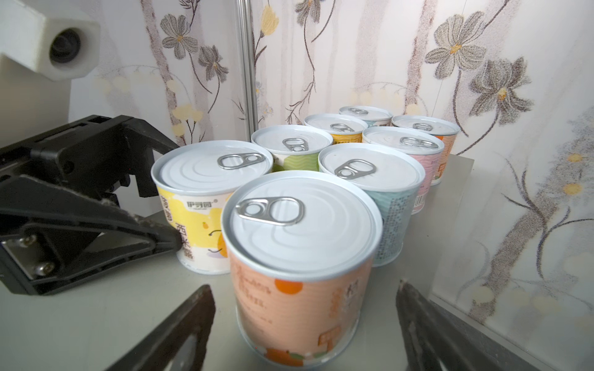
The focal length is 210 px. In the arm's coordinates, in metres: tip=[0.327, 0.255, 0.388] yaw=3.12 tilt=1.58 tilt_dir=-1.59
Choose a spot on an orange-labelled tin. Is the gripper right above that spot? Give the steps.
Orange-labelled tin: pixel (299, 237)
Spot straight below the gripper: (302, 297)
Gap right in the picture ≈ -0.002 m
Gap up in the picture ≈ 0.007 m
Picture right, in the arm's axes = (cos(yaw), sin(yaw)) = (cos(3.12), sin(3.12)) = (-1.000, 0.022)
Picture up, in the arm's axes = (-sin(yaw), cos(yaw)) = (-0.022, -1.000)
Move = gap right * picture right + gap up * picture up = -0.002 * (-1.000, 0.022) + 0.007 * (-0.022, -1.000) = (0.002, -0.007) m
New position = tip + move = (0.327, 0.255) + (0.002, -0.007) = (0.329, 0.248) m
Distance to move = sqrt(0.002^2 + (-0.007)^2) = 0.007 m
Lined up (within 0.02 m)? 0.007 < 0.02, so yes
